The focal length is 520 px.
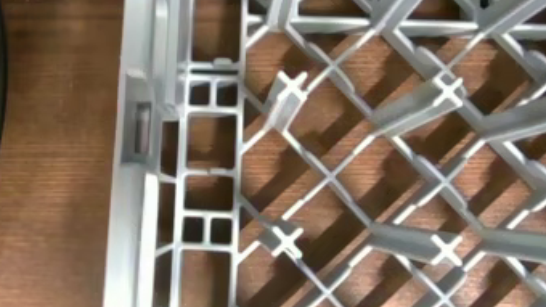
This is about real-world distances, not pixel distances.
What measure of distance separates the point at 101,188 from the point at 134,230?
0.105m

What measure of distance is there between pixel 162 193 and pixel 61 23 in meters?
0.110

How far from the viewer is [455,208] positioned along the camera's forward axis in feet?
0.868

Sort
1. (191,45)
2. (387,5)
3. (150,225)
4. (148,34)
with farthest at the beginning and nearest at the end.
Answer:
(191,45)
(387,5)
(150,225)
(148,34)

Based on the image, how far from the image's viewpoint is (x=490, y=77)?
0.286 meters

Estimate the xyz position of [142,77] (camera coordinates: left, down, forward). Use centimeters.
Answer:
(4.5, -2.6, 17.3)

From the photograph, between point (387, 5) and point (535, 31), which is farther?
point (535, 31)

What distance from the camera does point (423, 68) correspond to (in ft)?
0.904

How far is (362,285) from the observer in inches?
10.75

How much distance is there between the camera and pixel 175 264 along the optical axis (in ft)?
0.833

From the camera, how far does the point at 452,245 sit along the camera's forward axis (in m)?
0.181

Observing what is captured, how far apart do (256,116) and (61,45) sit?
0.113 metres

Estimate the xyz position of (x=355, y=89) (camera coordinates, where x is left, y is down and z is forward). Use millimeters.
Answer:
(-42, -34, 282)

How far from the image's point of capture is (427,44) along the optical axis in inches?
11.15

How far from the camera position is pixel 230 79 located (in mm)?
260

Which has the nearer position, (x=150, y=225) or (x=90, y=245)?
(x=150, y=225)

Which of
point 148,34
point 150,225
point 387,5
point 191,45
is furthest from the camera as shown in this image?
point 191,45

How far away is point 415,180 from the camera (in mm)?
279

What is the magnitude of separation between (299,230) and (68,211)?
12.0 centimetres

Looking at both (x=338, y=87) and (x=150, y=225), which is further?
(x=338, y=87)

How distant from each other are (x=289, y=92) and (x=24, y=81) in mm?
166

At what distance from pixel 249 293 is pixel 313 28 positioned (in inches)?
5.49

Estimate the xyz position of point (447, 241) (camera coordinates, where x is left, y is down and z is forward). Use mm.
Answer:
(-57, 29, 182)
